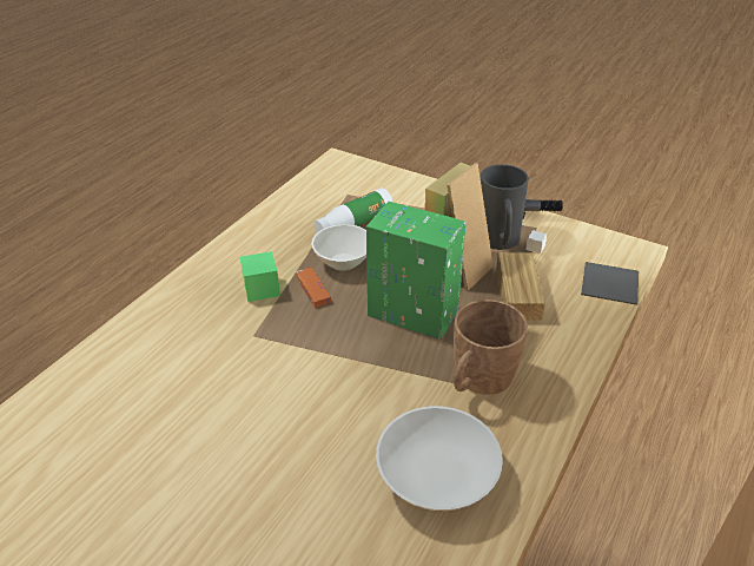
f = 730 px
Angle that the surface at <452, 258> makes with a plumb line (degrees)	0
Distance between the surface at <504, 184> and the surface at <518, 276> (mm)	181
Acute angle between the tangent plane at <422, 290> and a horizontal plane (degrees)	90
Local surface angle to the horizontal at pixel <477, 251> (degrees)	75
